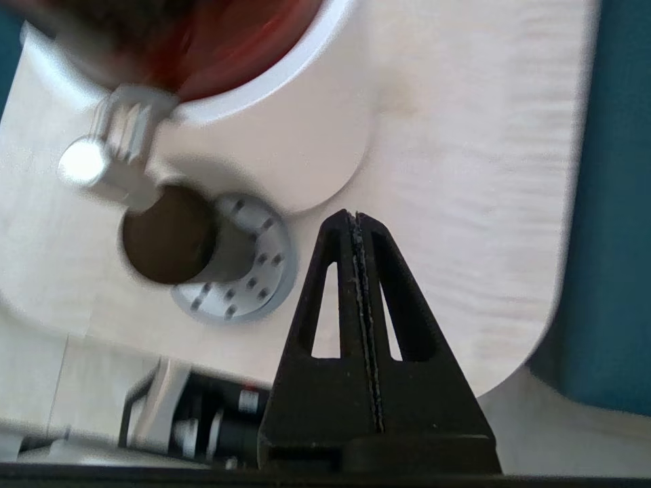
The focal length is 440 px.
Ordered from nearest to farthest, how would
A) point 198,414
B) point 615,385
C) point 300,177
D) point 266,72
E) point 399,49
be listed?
point 266,72 < point 300,177 < point 399,49 < point 615,385 < point 198,414

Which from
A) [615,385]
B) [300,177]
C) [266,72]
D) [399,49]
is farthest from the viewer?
[615,385]

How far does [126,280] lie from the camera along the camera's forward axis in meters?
0.461

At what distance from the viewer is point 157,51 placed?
0.641 ft

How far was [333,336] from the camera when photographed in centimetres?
41.1

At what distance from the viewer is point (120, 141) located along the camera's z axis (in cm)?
22.0

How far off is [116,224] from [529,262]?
0.421 meters

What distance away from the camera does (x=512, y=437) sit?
3.485 feet

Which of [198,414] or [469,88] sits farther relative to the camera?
[198,414]

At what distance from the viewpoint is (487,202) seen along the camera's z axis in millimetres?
414

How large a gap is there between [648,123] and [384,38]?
48.6 centimetres

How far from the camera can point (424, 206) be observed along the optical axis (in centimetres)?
42.4

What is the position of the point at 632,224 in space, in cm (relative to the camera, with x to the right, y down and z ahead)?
(45.6, -2.9, 66.2)

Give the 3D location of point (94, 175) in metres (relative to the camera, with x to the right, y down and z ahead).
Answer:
(-0.104, -0.031, 0.194)

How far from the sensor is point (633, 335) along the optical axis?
2.098ft

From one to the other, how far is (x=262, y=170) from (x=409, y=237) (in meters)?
0.170

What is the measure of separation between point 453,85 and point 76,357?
1.354 meters

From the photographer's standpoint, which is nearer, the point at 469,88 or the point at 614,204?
the point at 469,88

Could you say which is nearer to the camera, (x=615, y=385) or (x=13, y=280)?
(x=13, y=280)

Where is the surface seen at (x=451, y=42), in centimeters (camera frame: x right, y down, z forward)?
(12.7, -20.4, 44.7)

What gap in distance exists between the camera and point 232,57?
0.694 feet

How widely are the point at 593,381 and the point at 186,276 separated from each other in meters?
0.628

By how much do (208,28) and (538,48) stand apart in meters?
0.361
